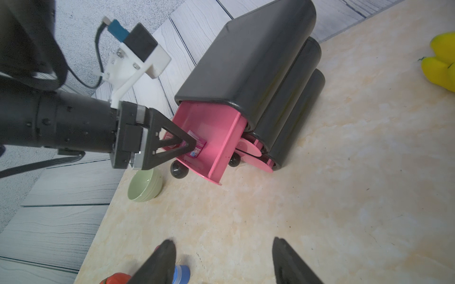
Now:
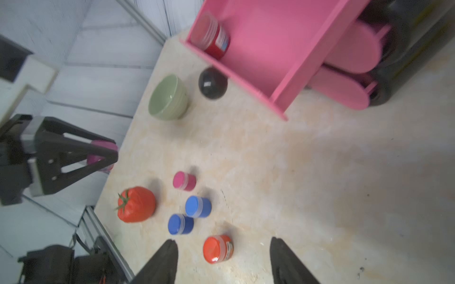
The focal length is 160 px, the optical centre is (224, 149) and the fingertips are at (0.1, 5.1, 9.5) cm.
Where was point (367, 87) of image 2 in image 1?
[267, 162]
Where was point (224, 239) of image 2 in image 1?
out of view
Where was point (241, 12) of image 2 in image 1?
[192, 129]
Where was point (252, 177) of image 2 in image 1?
[219, 234]
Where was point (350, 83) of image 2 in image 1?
[259, 161]
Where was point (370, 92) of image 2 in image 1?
[271, 164]
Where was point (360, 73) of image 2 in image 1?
[259, 156]
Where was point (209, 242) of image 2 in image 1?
out of view
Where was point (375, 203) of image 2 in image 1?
[295, 231]
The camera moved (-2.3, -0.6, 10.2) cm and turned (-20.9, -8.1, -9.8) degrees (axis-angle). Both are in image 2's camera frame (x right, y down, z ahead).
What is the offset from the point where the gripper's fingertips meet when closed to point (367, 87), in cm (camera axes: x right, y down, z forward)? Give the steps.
Same point in image 1: (267, 162)
Lens distortion: small
With the camera's turn undone = (267, 162) rotated by (20.9, 8.1, 9.8) degrees = (296, 112)
Disparity in x = 296 − 367 = -71 px
Pixels from centre = 296 − 224 = 72 px
Depth = (focal length × move right − pixels from centre × move ahead) / disparity = (160 × (-2.3) − 72 × 10.2) / (-71) = (-368 − 734.4) / (-71) = -1102.4 / (-71) = 15.5 cm
Right of the camera ≈ 14.0 cm
Down from the camera ≈ -5.6 cm
From the fingertips = (right, down, depth) − fingertips = (14.0, -5.6, 15.5) − (0.1, 5.1, 9.5) = (13.9, -10.7, 6.0) cm
If I closed now, would that point be between the fingertips? no
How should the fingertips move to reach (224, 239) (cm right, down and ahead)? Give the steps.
Same point in image 1: out of view, so can't triangulate
Depth by eye ≈ 22.7 cm
Right of the camera ≈ 0.0 cm
Down from the camera ≈ 11.9 cm
From the fingertips = (right, down, depth) − fingertips = (0.0, 11.9, 22.7) − (0.1, 5.1, 9.5) = (-0.1, 6.8, 13.2) cm
If I closed now, would that point be between the fingertips? no
